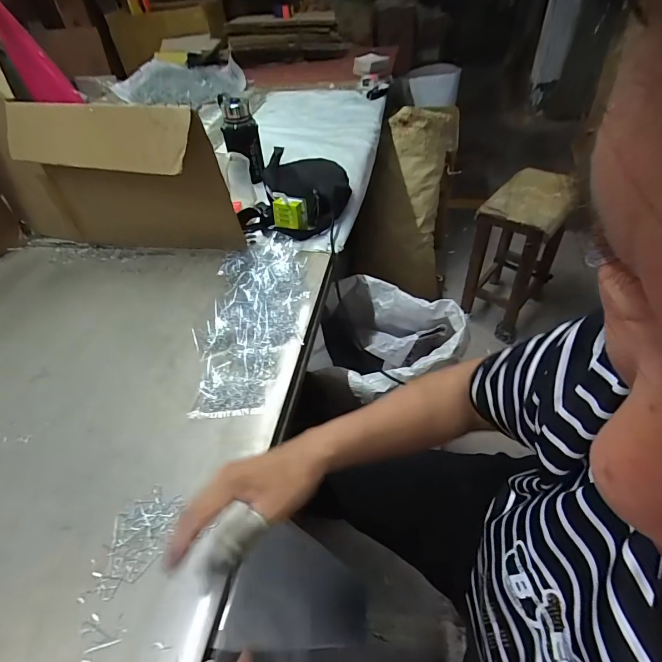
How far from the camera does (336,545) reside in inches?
38.74

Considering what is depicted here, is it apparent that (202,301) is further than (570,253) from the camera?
No

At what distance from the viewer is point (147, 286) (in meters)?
0.67

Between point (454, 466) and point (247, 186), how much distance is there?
726mm

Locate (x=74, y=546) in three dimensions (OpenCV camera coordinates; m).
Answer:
(-0.262, 0.220, 0.389)

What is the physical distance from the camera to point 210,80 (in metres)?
1.64

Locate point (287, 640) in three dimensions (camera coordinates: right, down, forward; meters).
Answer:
(-0.040, 0.289, 0.355)

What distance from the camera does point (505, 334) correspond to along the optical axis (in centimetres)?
158.3

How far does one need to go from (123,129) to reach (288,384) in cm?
44.7

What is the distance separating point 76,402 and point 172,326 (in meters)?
0.16

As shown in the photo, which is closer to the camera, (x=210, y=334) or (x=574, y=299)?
(x=210, y=334)

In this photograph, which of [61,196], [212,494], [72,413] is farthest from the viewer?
[61,196]

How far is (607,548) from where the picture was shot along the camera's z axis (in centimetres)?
22.5

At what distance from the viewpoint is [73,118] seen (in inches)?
23.06

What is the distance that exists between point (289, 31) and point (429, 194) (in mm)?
1511

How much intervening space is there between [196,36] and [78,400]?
2.51 m

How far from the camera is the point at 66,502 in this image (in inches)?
16.60

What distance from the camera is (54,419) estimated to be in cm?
49.8

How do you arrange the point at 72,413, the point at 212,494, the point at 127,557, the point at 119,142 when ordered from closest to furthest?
the point at 212,494, the point at 127,557, the point at 72,413, the point at 119,142

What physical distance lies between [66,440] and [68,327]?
0.23m

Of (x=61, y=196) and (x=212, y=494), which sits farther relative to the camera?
(x=61, y=196)

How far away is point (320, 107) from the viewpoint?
1517 mm

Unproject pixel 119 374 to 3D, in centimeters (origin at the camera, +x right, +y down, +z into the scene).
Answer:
(-30.1, 6.2, 54.2)
